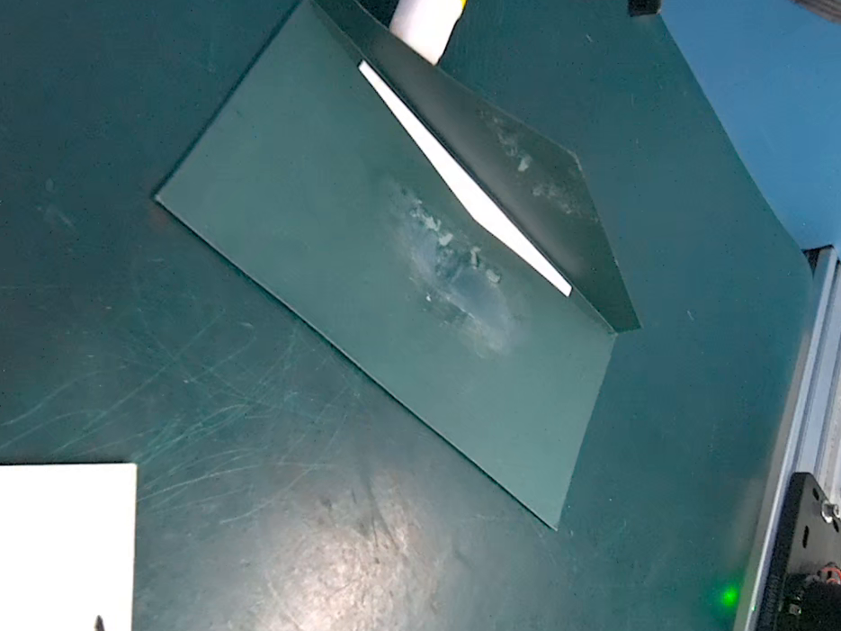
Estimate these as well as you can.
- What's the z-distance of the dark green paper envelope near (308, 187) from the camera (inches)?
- It's about 9.2 in away.
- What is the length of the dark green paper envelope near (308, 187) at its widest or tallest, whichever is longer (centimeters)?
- I'd guess 22.0 cm.
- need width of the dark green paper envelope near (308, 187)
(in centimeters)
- I'd say 11.4 cm.
